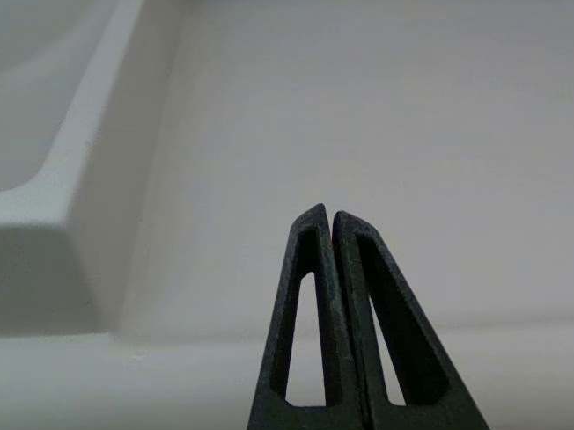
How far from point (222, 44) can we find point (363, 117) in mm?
125

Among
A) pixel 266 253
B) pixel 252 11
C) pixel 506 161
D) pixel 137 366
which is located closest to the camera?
pixel 137 366

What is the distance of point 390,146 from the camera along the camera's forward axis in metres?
0.299

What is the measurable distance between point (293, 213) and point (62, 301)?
0.110m

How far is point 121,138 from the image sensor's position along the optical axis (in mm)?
245

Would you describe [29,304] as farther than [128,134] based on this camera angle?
No

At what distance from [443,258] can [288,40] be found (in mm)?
215

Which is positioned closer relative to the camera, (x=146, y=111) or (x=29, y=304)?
(x=29, y=304)

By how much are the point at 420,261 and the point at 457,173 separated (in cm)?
6.6

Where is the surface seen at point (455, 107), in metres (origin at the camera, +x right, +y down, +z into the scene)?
(0.096, -0.061, 0.327)

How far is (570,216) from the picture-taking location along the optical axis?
25.7 centimetres

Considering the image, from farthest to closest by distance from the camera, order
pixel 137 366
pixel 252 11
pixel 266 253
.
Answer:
pixel 252 11 → pixel 266 253 → pixel 137 366

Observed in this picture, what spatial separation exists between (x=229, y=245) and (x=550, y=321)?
13.2 cm

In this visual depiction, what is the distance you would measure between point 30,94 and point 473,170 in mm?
326

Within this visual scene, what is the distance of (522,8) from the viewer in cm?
42.8

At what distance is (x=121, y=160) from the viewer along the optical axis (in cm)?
24.2

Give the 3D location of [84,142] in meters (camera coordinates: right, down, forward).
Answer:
(-0.075, -0.027, 0.211)

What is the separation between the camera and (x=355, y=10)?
1.400ft

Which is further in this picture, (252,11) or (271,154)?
(252,11)

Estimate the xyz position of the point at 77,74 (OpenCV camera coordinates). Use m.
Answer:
(-0.153, -0.102, 0.421)

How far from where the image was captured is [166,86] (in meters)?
0.344

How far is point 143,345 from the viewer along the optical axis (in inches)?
7.68

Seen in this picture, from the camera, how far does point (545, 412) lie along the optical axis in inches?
7.30
